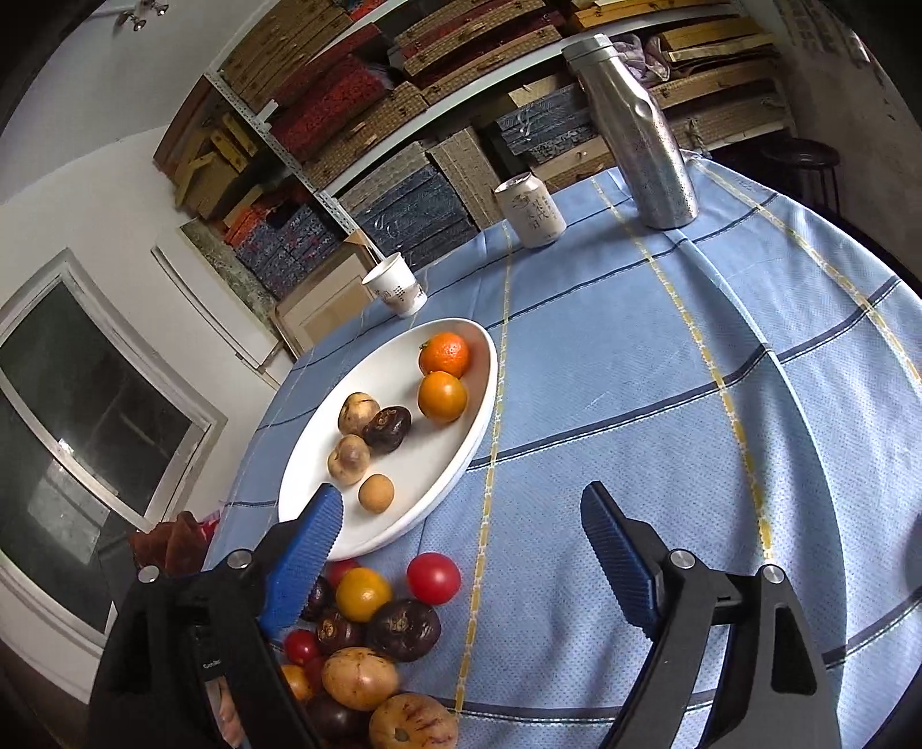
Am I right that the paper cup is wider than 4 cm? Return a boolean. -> true
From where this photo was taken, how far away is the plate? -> About 26.6 cm.
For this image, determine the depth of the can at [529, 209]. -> Somewhere near 38.1 cm.
